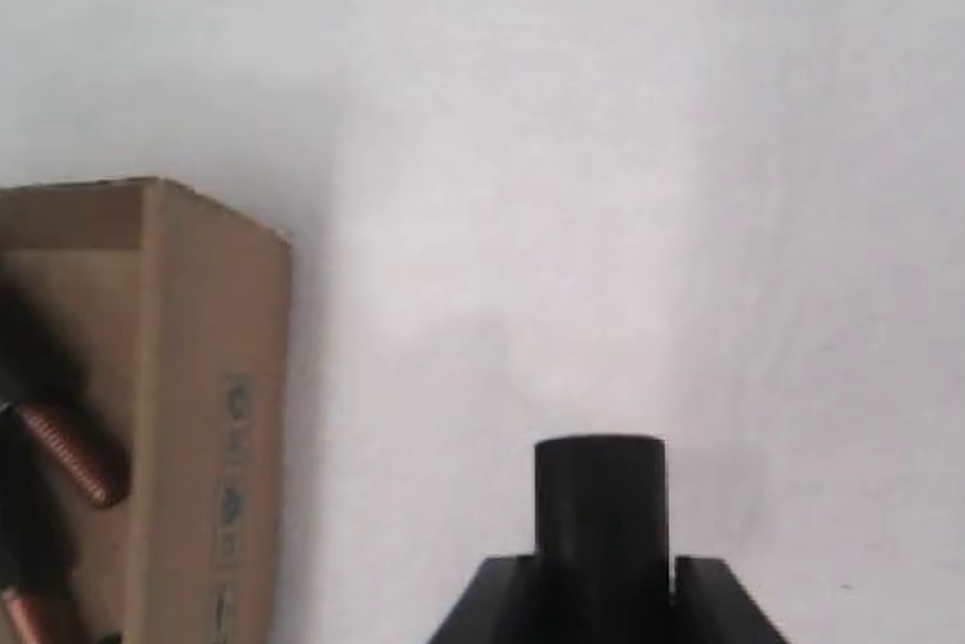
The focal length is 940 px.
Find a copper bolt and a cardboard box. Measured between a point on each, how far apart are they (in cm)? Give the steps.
Copper bolt: at (46, 425), depth ≈ 20.8 cm
Cardboard box: at (157, 283), depth ≈ 16.3 cm
Offset in the image plane ≈ 5.2 cm
Depth offset = 20.8 − 16.3 = 4.5 cm
Straight-line distance = √(offset in the image plane² + depth offset²) = √(5.2² + 4.5²) = 6.9 cm
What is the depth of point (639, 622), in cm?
11.2
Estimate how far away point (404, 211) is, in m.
0.21
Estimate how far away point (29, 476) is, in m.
0.21
